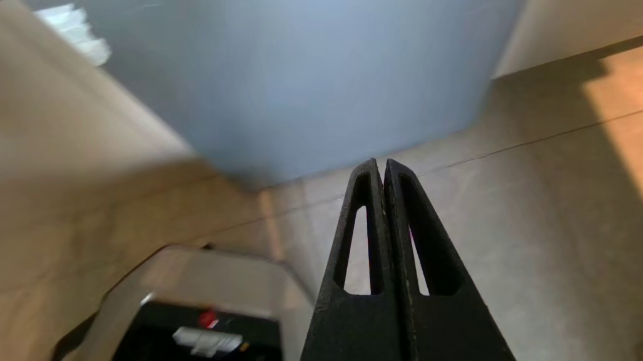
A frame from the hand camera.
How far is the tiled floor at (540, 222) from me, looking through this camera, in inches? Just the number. 36.7
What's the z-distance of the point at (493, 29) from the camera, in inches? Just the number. 25.0
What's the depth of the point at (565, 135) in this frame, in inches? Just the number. 38.7
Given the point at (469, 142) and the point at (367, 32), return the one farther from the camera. point at (469, 142)
